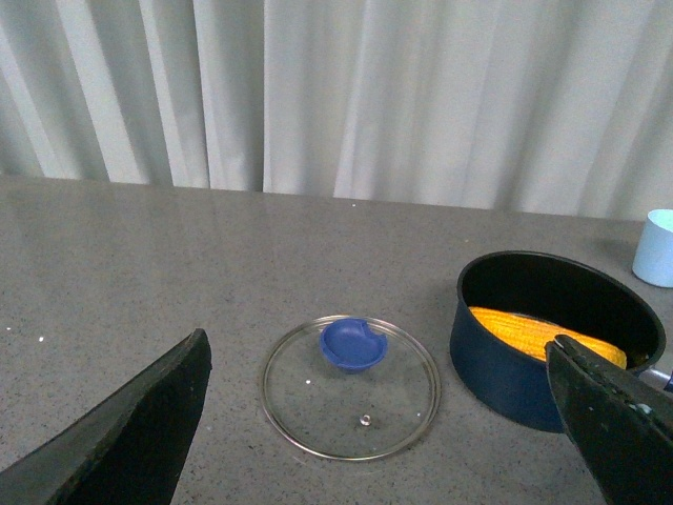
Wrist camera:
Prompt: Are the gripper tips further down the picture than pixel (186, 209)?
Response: Yes.

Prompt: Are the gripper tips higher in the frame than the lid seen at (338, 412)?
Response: Yes.

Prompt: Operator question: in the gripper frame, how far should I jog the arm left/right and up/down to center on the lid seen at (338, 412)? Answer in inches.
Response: The sideways and vertical offset from the gripper's axis to the lid seen at (338, 412) is 0.3in to the left and 9.2in down.

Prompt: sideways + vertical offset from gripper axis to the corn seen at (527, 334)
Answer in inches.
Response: It's 7.0in to the right and 7.7in down in the gripper's frame.

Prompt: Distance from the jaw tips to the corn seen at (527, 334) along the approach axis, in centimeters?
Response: Something like 23.7cm.

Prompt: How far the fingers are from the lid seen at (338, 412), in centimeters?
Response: 29.2cm from the fingertips.

